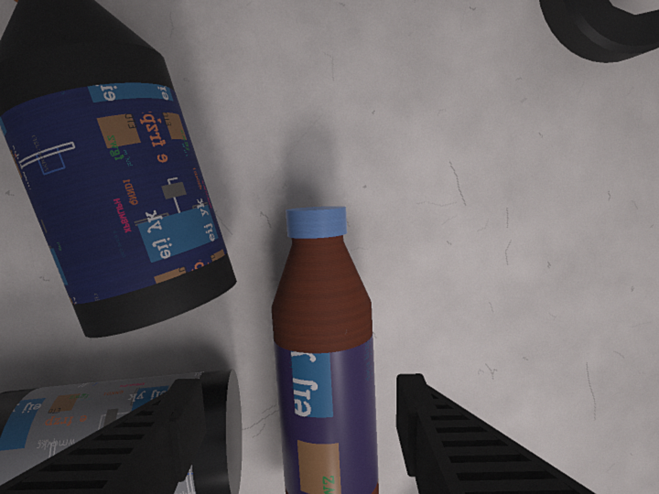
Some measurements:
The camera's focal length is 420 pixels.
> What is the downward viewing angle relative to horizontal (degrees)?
approx. 79 degrees
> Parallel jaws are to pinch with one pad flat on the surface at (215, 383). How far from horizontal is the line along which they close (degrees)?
approx. 12 degrees
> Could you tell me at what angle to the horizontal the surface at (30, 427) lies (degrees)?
approx. 51 degrees
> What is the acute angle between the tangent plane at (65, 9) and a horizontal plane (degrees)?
approx. 42 degrees
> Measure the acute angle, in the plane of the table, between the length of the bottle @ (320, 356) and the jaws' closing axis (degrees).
approx. 88 degrees
